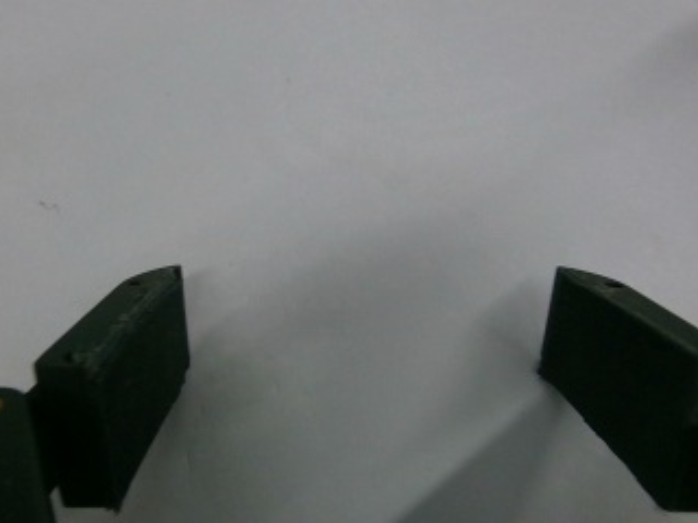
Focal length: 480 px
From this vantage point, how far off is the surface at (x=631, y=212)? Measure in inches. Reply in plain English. Looking through the camera, the surface at (x=631, y=212) is about 5.1 inches away.
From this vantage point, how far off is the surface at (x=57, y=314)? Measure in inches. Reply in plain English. Looking through the camera, the surface at (x=57, y=314) is about 4.4 inches away.
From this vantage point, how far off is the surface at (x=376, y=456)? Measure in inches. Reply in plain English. Looking through the camera, the surface at (x=376, y=456) is about 3.9 inches away.
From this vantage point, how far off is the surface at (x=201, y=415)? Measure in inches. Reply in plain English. Looking through the camera, the surface at (x=201, y=415) is about 4.0 inches away.
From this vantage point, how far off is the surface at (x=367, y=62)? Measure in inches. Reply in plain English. Looking through the camera, the surface at (x=367, y=62) is about 5.9 inches away.
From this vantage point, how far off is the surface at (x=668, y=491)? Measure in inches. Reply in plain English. Looking through the camera, the surface at (x=668, y=491) is about 2.7 inches away.
